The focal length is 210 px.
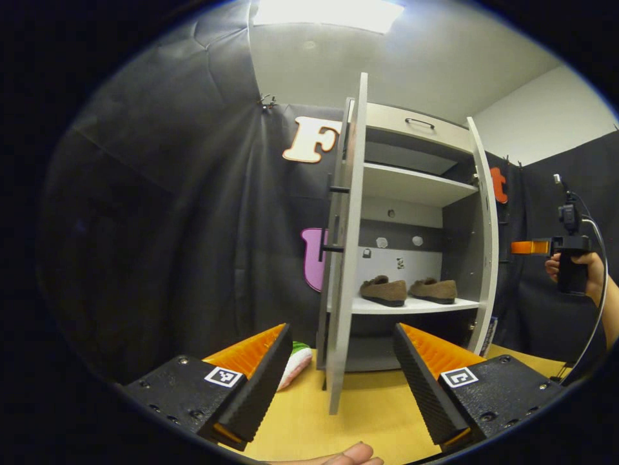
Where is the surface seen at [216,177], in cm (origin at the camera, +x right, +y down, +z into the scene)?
(-34.5, -22.5, 67.8)

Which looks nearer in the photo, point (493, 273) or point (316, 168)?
point (493, 273)

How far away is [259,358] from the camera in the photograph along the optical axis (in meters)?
0.098

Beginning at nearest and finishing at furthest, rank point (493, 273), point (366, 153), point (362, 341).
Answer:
point (493, 273)
point (362, 341)
point (366, 153)

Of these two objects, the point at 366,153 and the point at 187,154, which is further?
the point at 366,153

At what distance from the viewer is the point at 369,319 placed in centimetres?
72.7

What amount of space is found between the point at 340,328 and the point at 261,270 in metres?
0.669

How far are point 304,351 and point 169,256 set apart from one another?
0.531 metres

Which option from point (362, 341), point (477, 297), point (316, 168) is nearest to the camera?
point (477, 297)

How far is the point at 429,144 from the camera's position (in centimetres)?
58.5

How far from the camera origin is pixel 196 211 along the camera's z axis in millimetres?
593

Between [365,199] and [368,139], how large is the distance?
274mm

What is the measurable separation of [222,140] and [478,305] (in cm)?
108.1

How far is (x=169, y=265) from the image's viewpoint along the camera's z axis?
475 millimetres

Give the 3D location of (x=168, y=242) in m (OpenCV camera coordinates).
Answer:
(-0.390, 0.028, 0.468)

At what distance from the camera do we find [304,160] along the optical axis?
2.885 feet

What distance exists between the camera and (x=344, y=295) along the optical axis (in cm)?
24.0

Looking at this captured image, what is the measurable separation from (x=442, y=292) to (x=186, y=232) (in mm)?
801

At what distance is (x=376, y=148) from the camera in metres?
0.707

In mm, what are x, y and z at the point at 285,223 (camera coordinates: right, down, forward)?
(-105, -42, 879)

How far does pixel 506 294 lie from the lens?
24.85 inches

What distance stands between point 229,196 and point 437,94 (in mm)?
2121
